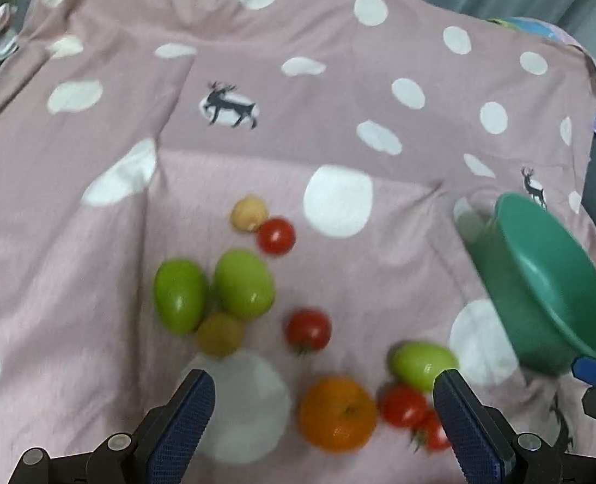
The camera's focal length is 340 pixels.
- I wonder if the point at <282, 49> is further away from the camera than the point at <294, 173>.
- yep
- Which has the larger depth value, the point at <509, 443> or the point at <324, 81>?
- The point at <324, 81> sits farther back.
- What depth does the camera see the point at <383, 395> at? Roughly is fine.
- The point at <383, 395> sits about 20 cm away.
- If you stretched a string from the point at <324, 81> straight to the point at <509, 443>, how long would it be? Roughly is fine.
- I'd say 51 cm.
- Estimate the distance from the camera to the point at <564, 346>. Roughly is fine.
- 20 cm or so.
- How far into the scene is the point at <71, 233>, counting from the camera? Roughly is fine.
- Somewhere near 18 cm.
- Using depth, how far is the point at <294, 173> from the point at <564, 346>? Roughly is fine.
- My estimate is 27 cm.
